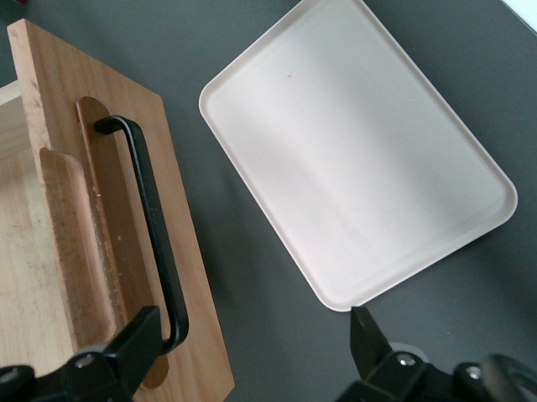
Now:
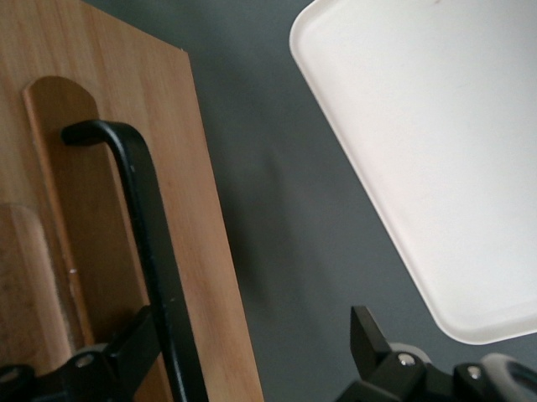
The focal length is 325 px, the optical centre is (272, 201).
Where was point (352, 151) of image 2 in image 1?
[248, 177]
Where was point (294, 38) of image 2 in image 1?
[202, 102]
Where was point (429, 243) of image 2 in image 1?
[307, 238]
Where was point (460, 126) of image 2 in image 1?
[314, 153]
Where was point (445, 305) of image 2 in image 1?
[325, 285]
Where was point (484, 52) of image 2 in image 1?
[321, 105]
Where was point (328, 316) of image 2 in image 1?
[244, 310]
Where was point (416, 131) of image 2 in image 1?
[287, 159]
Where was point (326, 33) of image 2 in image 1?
[223, 99]
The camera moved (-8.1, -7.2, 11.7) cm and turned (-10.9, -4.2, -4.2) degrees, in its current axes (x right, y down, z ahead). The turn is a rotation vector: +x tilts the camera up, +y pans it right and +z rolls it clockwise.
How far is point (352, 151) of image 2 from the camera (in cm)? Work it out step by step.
In image 1: (248, 177)
Lens distortion: small
Without the rotation = (248, 177) rotated by (10.9, 4.2, 4.2) degrees = (276, 112)
Parallax in x = 276 - 352 = -76 px
Pixels from centre = 276 - 272 = 4 px
Depth = (focal length * move right - pixels from centre * move ahead) / parallax = (325 * (-8.1) - 4 * 11.7) / (-76) = (-2632.5 - 46.8) / (-76) = -2679.3 / (-76) = 35.3 cm
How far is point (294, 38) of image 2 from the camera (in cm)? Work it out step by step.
In image 1: (202, 102)
Lens distortion: small
Without the rotation = (202, 102) rotated by (10.9, 4.2, 4.2) degrees = (232, 27)
Parallax in x = 232 - 294 = -62 px
Pixels from centre = 232 - 272 = -40 px
Depth = (focal length * move right - pixels from centre * move ahead) / parallax = (325 * (-8.1) - (-40) * 11.7) / (-62) = (-2632.5 - (-468)) / (-62) = -2164.5 / (-62) = 34.9 cm
